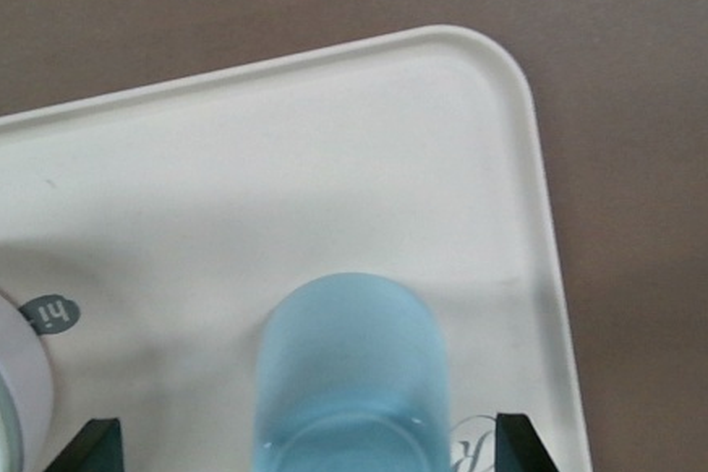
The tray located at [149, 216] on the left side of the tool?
yes
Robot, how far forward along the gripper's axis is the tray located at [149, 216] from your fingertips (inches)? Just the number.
3
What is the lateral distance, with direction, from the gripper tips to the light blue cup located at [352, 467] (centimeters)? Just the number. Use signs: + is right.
1
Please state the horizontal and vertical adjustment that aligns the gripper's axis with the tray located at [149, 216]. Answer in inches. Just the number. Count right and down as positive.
-3, -2
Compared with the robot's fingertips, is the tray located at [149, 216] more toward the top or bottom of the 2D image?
top
